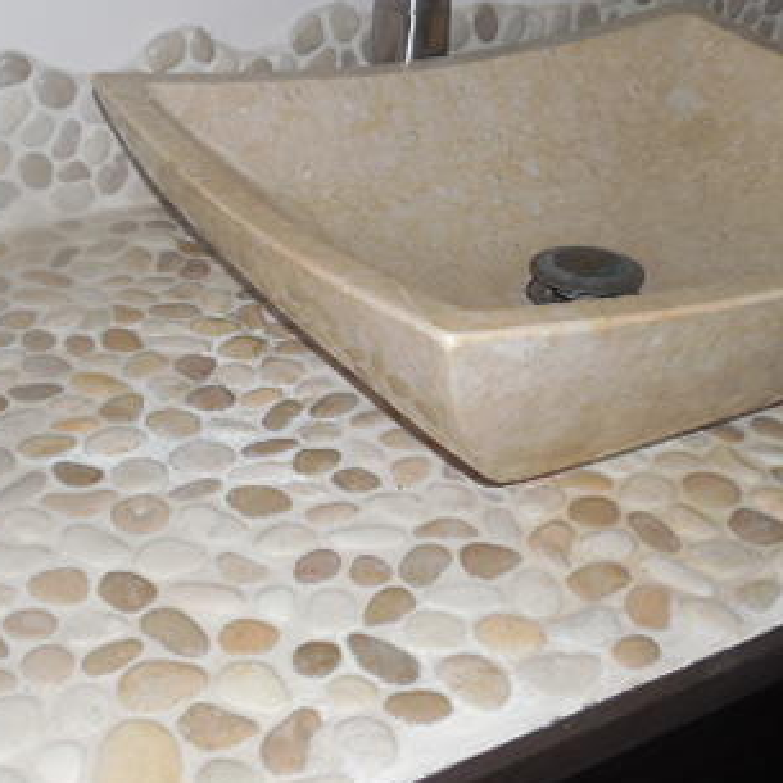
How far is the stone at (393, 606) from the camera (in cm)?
49.3
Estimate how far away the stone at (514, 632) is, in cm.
47.9
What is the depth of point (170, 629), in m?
0.474
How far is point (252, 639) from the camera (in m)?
0.470
